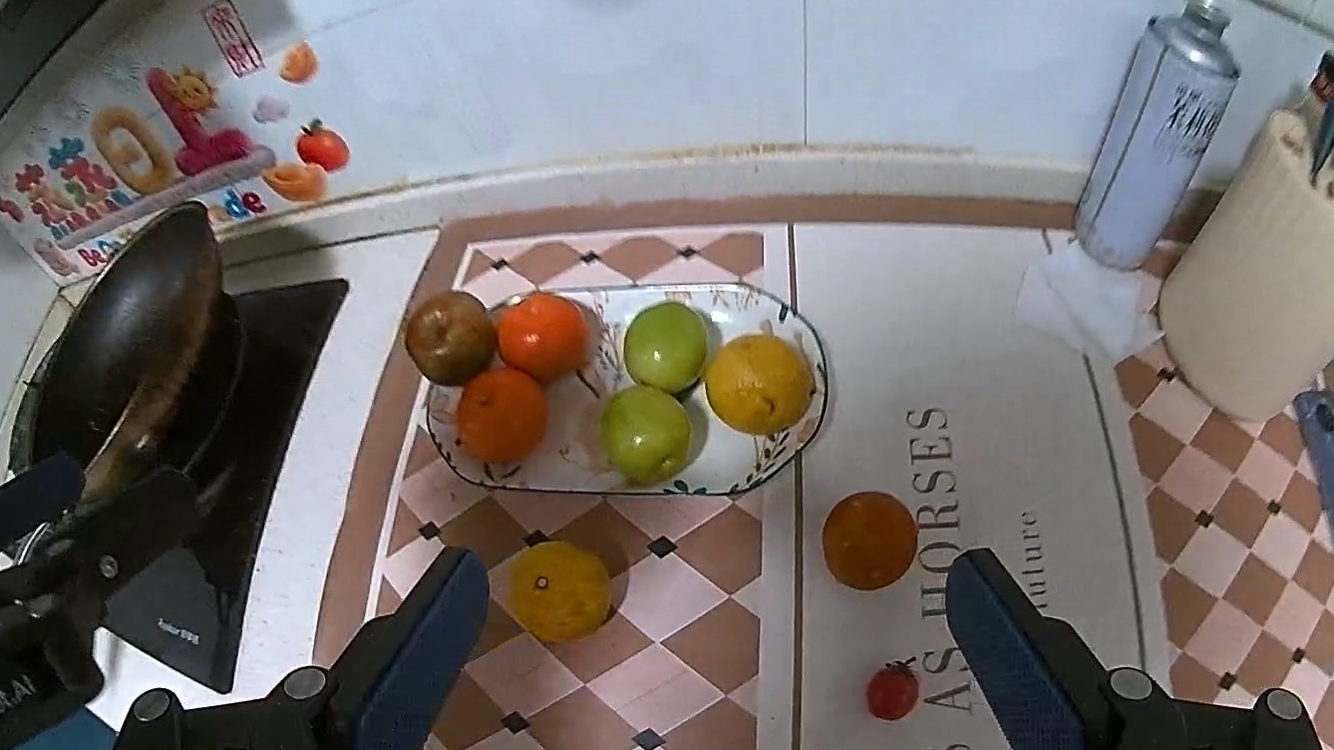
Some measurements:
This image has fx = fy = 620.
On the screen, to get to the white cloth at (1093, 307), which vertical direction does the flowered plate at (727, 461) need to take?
up

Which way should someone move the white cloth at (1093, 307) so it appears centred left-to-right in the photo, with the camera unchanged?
left

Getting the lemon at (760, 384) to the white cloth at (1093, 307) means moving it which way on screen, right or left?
right

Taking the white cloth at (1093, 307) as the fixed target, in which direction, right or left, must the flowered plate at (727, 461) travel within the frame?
right

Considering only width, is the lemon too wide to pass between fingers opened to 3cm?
yes

